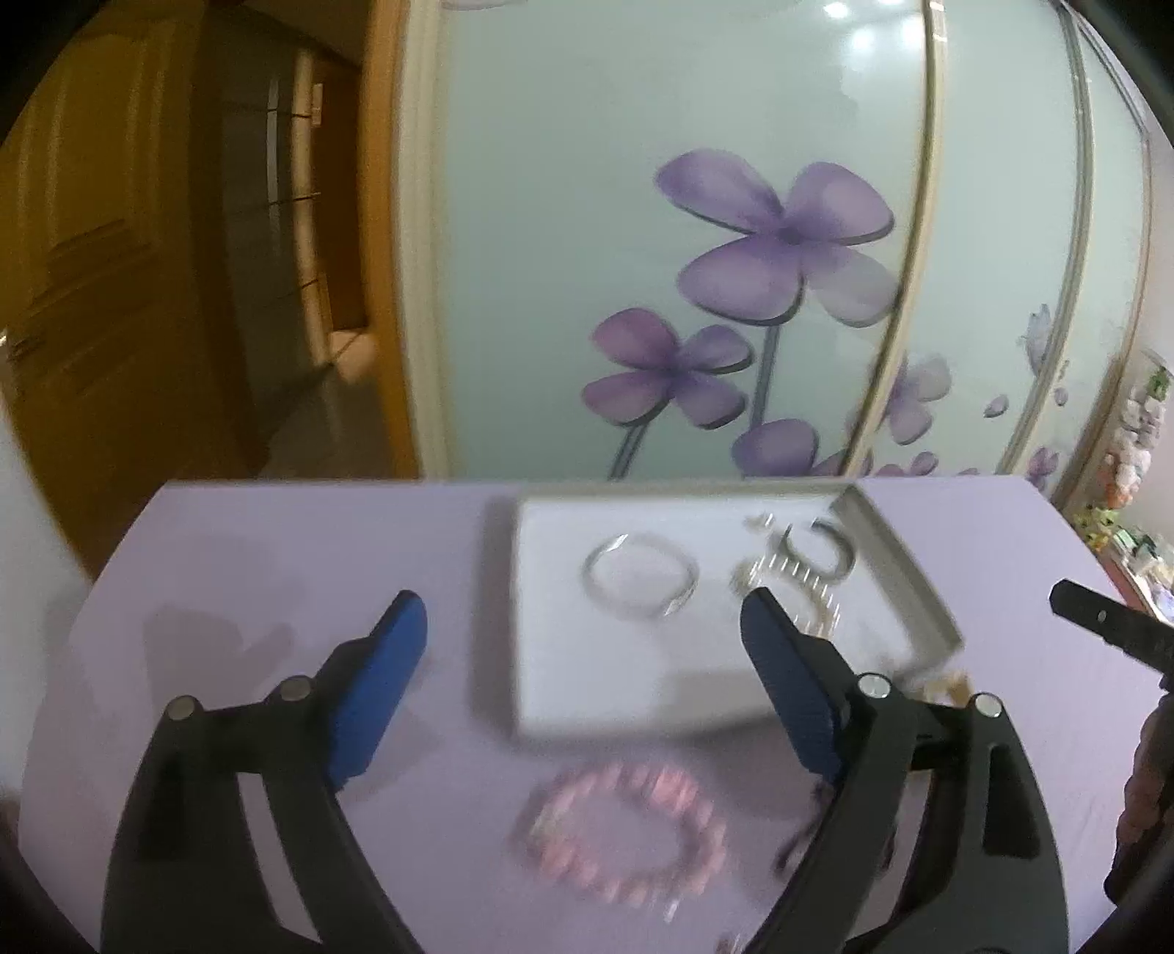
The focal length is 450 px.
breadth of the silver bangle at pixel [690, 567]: 2.9 inches
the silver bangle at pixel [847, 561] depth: 12.4 inches
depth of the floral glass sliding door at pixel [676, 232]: 21.9 inches
